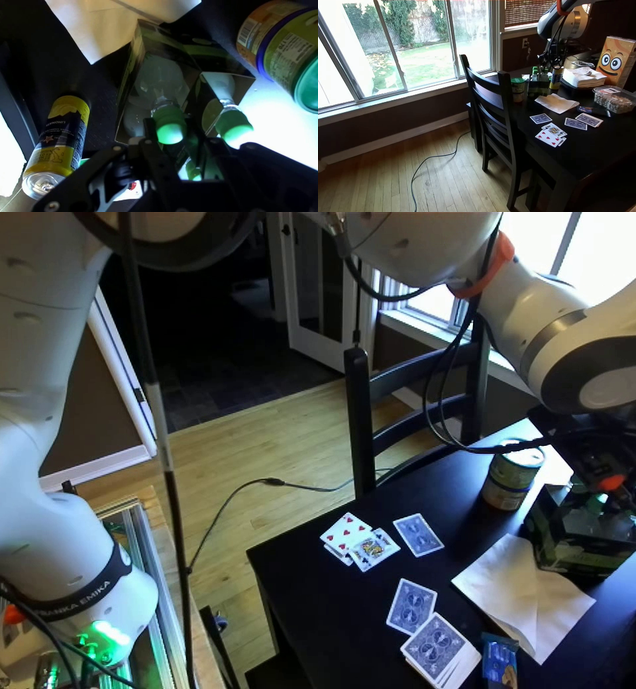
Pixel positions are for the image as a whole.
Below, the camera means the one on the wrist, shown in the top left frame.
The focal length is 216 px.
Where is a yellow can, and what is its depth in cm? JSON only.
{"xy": [59, 141], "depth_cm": 24.9}
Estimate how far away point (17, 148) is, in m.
0.340
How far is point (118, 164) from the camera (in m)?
0.114
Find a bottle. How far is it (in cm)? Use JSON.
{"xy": [163, 101], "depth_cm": 17.4}
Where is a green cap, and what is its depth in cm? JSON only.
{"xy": [169, 129], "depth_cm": 15.4}
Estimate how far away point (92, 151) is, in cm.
40.8
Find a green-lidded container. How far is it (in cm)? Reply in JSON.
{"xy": [285, 47], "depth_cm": 20.8}
